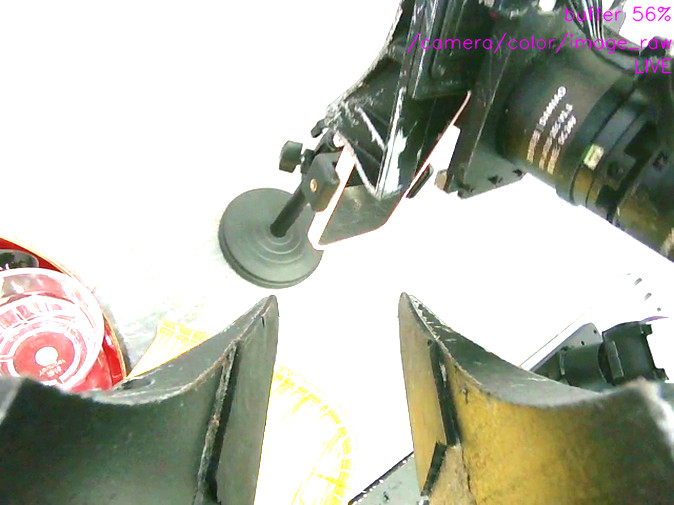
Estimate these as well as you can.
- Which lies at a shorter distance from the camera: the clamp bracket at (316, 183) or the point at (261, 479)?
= clamp bracket at (316, 183)
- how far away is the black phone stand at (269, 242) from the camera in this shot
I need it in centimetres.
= 42.0
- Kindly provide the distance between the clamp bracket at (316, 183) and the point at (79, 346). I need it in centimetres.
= 22.5
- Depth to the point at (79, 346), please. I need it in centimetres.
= 31.8
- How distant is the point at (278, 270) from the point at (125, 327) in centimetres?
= 14.7
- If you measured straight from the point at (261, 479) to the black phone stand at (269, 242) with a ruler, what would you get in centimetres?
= 21.6
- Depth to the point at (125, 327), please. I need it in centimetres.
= 35.1
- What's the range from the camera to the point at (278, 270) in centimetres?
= 41.9
